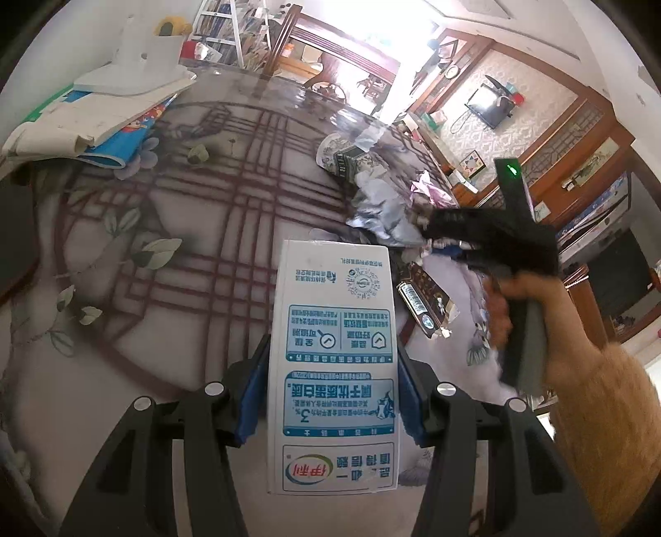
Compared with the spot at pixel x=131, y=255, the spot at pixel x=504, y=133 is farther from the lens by 1.897 metres.
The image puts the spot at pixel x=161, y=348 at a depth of 0.133 metres.
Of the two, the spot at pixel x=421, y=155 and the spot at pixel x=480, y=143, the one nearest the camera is the spot at pixel x=421, y=155.
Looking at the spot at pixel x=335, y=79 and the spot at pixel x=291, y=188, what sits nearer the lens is the spot at pixel x=291, y=188.
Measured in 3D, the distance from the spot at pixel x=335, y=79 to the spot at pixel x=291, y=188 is 0.512 metres.
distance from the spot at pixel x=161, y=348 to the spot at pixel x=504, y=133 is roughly 3.306 metres
